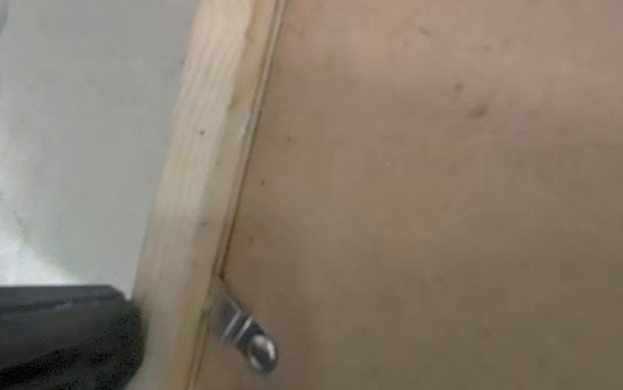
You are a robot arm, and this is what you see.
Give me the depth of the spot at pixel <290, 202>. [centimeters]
11.3 cm
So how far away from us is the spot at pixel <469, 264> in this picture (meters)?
0.098 m
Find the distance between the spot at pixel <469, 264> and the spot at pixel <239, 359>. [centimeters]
5.2 cm
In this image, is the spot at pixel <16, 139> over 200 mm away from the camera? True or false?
False
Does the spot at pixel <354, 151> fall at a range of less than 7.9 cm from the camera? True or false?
False
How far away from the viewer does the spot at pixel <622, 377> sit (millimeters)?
89 mm
